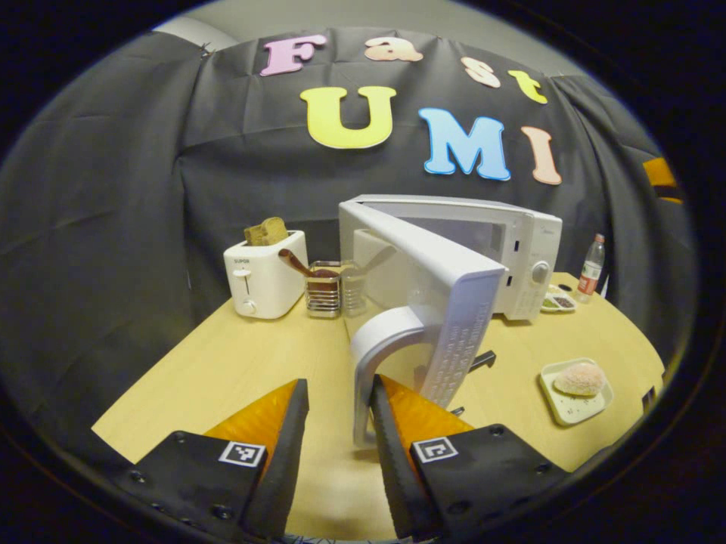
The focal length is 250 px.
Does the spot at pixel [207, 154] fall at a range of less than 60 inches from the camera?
yes
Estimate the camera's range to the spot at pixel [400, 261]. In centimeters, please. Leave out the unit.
14.9
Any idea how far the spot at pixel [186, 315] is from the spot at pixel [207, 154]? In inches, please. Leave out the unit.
27.7
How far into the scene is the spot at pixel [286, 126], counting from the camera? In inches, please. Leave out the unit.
26.7
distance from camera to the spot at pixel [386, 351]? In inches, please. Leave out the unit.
4.6
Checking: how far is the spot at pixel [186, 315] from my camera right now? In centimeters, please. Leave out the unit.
73.6
